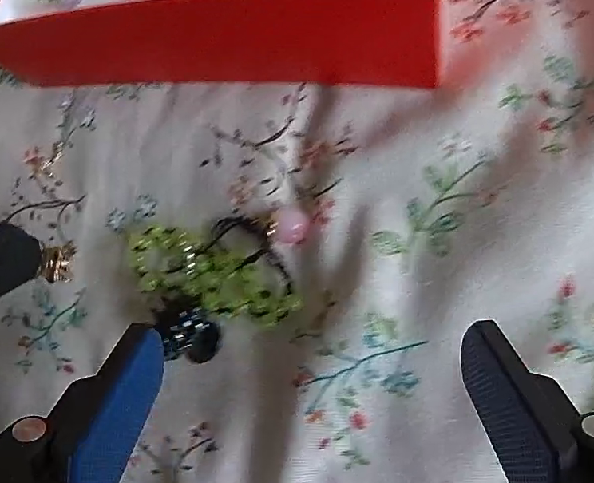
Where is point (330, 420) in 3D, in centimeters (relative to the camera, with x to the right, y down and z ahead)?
(1.0, 5.6, 14.6)

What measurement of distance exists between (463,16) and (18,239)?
0.568ft

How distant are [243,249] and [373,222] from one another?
0.147ft

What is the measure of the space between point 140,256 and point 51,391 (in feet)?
0.230

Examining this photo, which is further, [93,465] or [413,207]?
[413,207]

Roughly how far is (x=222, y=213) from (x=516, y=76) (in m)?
0.110

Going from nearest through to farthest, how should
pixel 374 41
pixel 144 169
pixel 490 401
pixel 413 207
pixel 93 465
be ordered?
pixel 93 465, pixel 490 401, pixel 374 41, pixel 413 207, pixel 144 169

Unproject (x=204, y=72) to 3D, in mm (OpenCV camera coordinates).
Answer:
(-33, -60, 166)

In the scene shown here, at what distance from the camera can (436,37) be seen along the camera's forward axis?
0.118 m

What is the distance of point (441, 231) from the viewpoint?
147 millimetres

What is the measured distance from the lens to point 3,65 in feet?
0.568

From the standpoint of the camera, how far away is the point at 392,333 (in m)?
0.148

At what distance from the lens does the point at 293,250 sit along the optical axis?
16.1 centimetres

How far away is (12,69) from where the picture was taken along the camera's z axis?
0.587 ft

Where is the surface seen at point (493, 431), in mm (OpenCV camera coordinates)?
(41, 41, 92)

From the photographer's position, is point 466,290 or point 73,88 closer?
point 466,290

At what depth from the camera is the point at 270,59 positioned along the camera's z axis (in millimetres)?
149

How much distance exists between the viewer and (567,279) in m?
0.133

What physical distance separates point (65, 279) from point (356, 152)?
12.5 cm

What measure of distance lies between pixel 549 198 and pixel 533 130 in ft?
0.073

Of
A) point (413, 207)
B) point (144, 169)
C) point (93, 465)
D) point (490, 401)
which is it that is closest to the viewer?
point (93, 465)

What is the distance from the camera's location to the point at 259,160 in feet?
0.547

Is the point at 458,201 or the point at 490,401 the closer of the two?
the point at 490,401
